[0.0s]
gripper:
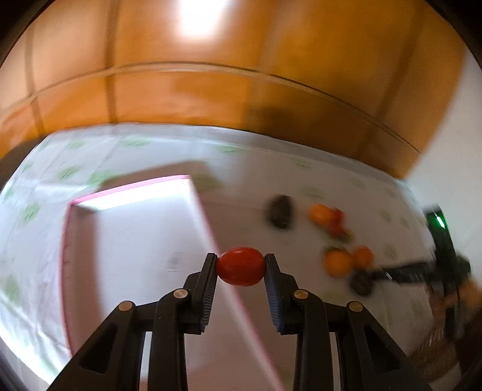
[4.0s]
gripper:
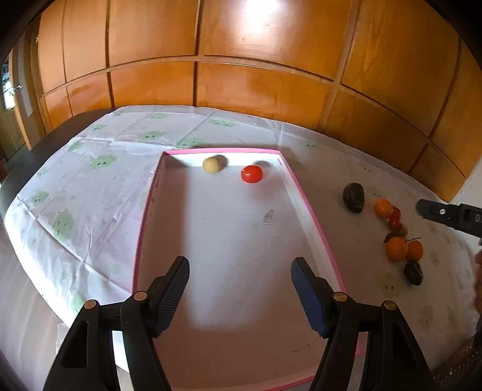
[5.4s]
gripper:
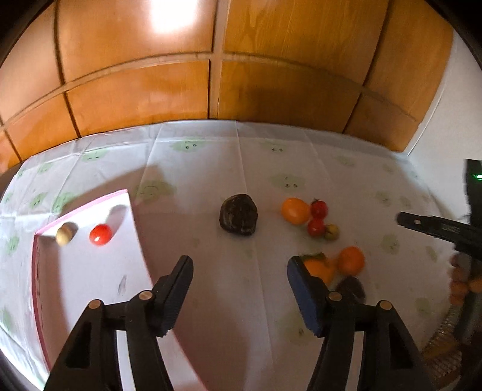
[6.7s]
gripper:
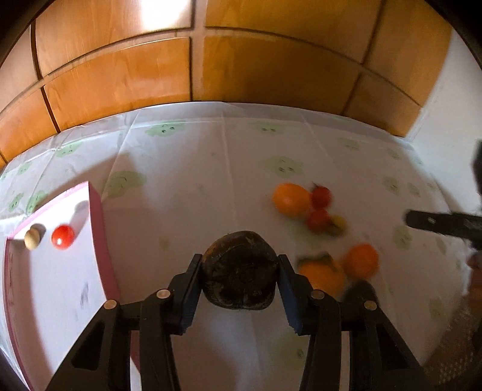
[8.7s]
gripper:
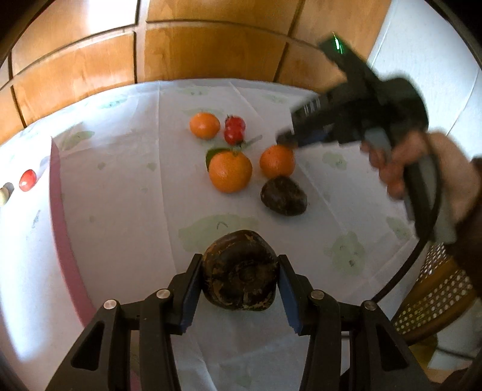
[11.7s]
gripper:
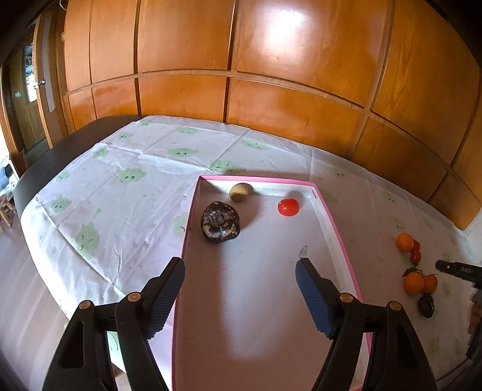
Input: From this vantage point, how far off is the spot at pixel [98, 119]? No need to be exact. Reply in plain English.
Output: The spot at pixel [98, 119] sits 22 inches from the camera.
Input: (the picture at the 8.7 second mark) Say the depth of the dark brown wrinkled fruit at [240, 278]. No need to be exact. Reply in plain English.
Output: The picture puts the dark brown wrinkled fruit at [240, 278] at a depth of 4 inches.
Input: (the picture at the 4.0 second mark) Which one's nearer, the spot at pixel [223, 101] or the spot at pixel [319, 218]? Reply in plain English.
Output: Between the spot at pixel [319, 218] and the spot at pixel [223, 101], the nearer to the camera turns out to be the spot at pixel [319, 218].
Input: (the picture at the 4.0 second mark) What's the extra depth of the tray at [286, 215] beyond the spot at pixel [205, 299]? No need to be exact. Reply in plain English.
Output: Behind the spot at pixel [205, 299], at a greater camera distance, sits the tray at [286, 215], by 3 inches.
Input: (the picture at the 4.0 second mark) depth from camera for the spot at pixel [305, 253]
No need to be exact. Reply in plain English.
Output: The range from the camera to the spot at pixel [305, 253] is 8 inches.
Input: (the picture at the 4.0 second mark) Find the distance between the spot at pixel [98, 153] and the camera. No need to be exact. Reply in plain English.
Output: The camera sees the spot at pixel [98, 153] at a depth of 12 inches.
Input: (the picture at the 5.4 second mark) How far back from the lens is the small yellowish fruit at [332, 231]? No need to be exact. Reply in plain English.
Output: The distance between the lens and the small yellowish fruit at [332, 231] is 9 inches.
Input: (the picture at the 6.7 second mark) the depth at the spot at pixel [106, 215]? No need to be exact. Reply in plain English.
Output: Along the camera's viewing axis, the spot at pixel [106, 215] is 7 inches out.
